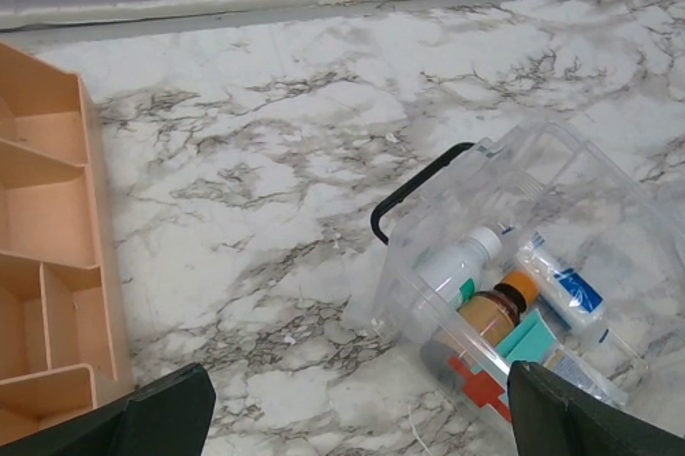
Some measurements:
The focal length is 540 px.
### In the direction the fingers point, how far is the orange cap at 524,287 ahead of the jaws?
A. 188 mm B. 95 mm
A.

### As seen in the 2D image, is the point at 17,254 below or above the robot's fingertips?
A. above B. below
A.

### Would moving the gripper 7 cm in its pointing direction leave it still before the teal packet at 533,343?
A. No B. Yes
B.

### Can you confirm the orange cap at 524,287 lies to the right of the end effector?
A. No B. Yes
B.

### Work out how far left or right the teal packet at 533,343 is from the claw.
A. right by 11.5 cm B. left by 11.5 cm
A.

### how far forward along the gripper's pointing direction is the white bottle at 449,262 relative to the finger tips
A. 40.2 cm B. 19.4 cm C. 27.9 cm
B.

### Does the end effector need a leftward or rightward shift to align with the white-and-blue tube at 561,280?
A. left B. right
B.

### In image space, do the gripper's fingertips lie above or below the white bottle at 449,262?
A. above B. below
B.

